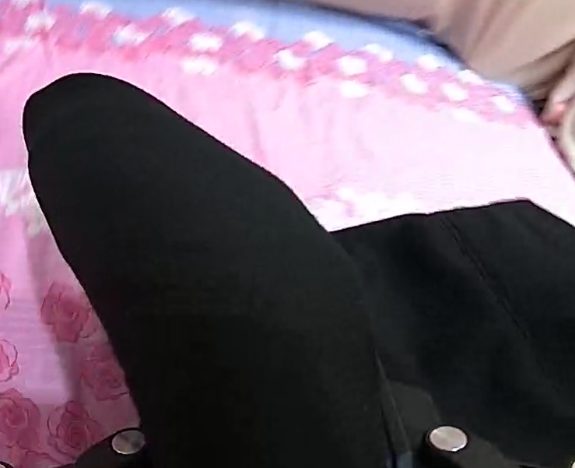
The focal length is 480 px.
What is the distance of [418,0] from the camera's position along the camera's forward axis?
62.2cm

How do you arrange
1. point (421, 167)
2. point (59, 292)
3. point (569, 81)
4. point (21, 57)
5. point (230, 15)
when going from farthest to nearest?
point (569, 81) > point (230, 15) > point (421, 167) > point (21, 57) > point (59, 292)

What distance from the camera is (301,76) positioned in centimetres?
52.4

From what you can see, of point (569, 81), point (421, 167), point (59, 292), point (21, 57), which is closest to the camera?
point (59, 292)

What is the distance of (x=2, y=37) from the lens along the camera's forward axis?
39.1 centimetres

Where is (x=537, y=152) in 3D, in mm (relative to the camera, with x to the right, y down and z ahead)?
(379, -123, 649)

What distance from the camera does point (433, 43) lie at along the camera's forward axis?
2.378 ft

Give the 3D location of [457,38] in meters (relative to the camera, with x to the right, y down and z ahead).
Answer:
(0.274, -0.313, 0.690)

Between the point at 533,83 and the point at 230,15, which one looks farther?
the point at 533,83

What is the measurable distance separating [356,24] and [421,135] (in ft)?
0.796

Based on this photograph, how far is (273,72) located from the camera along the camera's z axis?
51.1 centimetres

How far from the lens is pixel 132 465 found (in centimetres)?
7.6

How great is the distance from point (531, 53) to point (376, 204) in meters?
0.514

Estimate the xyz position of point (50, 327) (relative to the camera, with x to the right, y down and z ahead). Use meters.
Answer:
(-0.132, 0.053, 0.242)

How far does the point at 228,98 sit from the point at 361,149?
140 millimetres

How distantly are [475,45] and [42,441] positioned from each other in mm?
761

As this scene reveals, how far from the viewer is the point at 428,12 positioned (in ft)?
2.136

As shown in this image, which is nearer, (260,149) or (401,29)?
(260,149)

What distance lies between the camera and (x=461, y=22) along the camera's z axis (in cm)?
66.0

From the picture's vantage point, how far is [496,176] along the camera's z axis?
545 millimetres

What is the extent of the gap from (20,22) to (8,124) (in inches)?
7.07

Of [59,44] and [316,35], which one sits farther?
[316,35]

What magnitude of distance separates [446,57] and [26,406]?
74.8 cm
